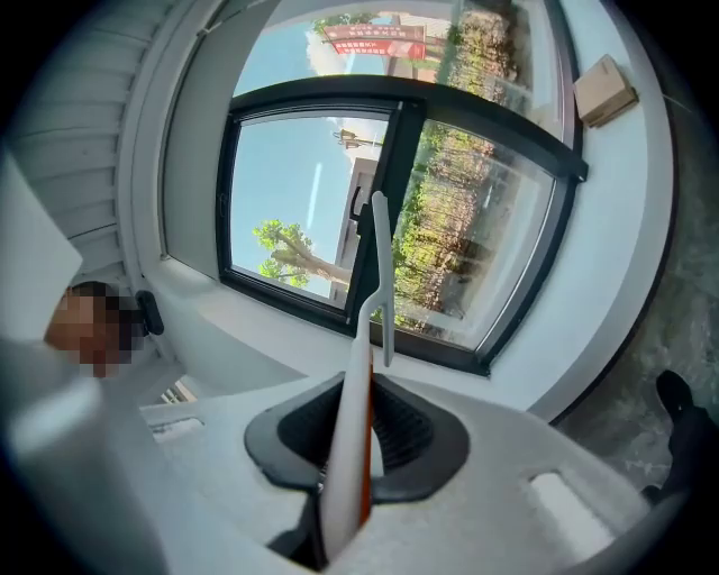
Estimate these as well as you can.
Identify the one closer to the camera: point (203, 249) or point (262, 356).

point (262, 356)

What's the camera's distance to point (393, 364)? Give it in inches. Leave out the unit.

23.7

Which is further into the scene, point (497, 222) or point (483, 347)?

point (483, 347)

